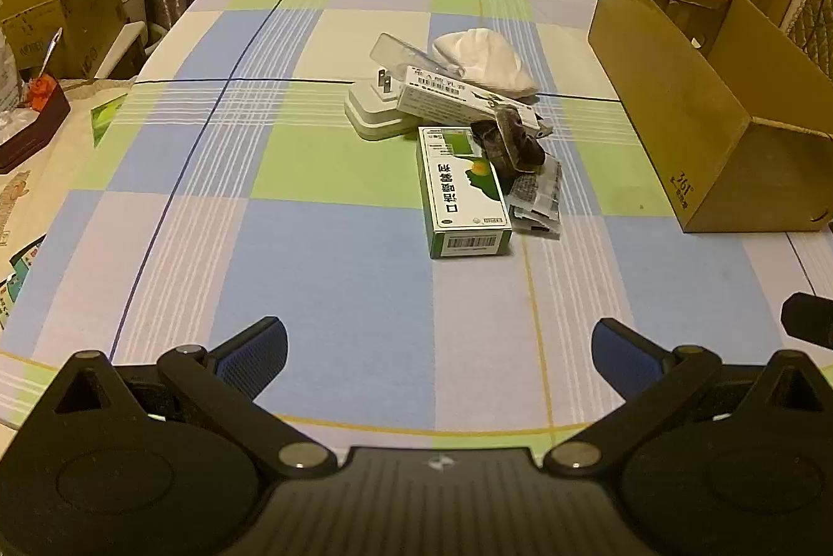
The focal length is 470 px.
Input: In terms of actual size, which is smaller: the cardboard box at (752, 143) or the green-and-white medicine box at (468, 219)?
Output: the green-and-white medicine box
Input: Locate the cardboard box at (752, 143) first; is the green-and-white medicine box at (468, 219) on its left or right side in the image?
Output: left
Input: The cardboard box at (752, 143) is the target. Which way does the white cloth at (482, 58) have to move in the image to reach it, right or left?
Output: right
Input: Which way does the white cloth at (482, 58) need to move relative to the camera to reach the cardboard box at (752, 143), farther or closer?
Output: closer
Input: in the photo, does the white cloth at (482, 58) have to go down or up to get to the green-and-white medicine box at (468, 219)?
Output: down
